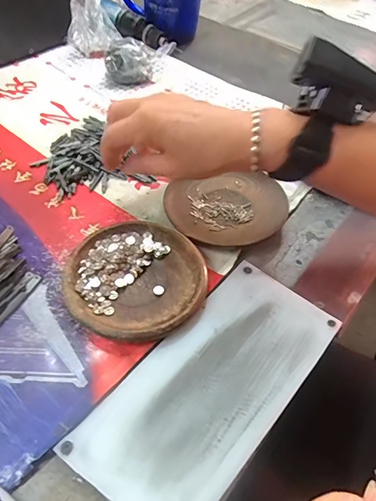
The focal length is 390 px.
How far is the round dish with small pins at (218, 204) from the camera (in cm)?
38.0
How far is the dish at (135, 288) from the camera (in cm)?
32.1
